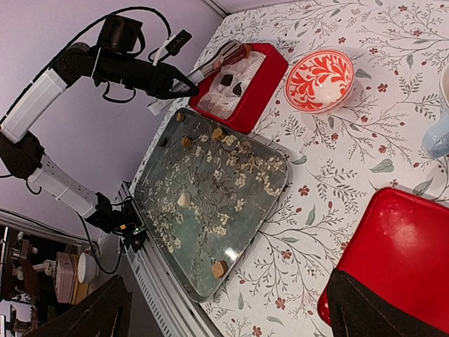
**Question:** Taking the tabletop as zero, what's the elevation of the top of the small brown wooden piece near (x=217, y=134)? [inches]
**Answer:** 0.8

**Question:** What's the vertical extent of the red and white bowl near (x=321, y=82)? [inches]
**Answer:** 2.3

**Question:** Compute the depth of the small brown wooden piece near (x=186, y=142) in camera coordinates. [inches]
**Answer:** 22.6

